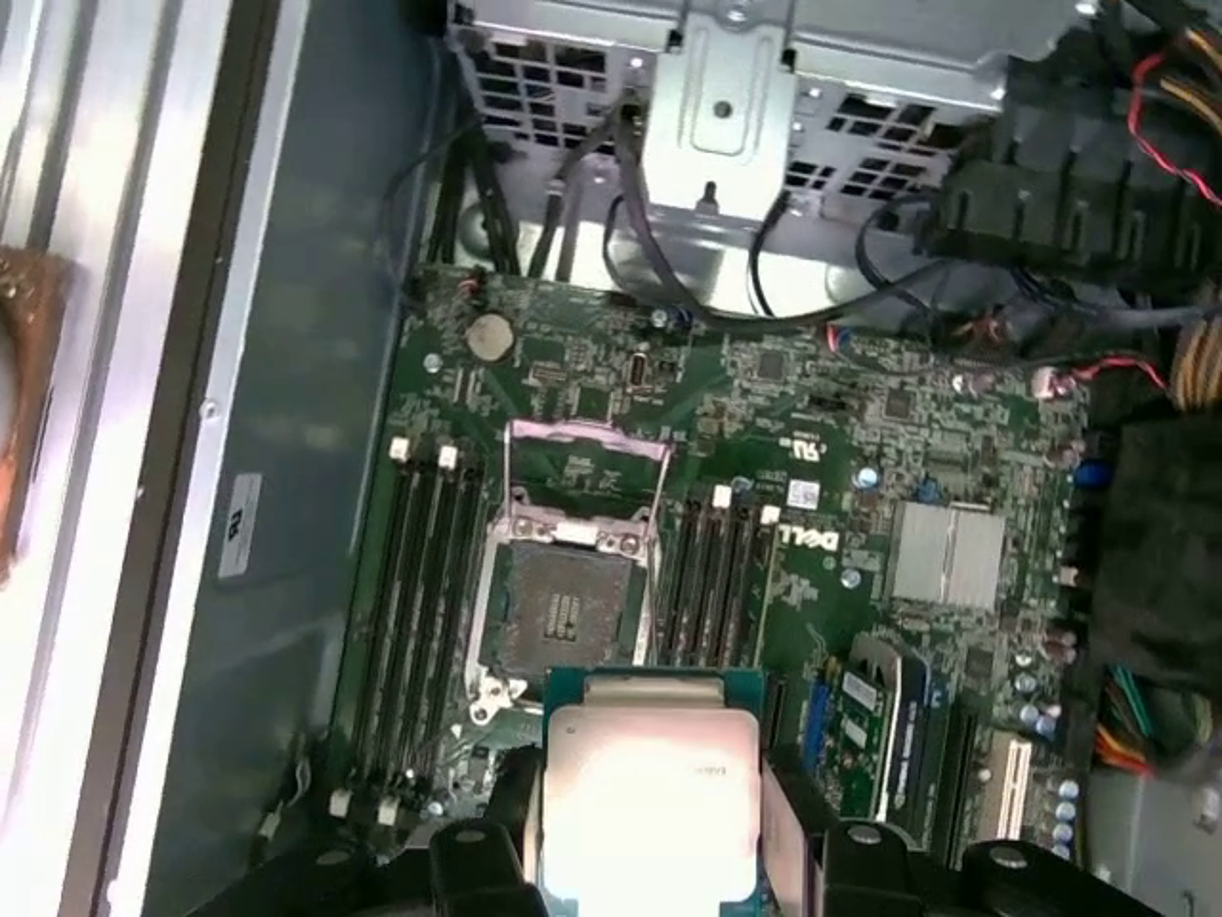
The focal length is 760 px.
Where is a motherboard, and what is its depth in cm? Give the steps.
Position in the image: (617, 482)
Edges: (362, 539), (1072, 642)
Span in the image = sqrt((1072 - 362)^2 + (642 - 539)^2) = 717 px
Physical span: about 30.7 cm
Depth = focal length * physical span / span in the image = 760 * 30.7 / 717 = 32.5 cm
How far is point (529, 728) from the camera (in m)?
0.324
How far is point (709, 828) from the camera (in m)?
0.148
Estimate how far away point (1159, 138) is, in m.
0.257
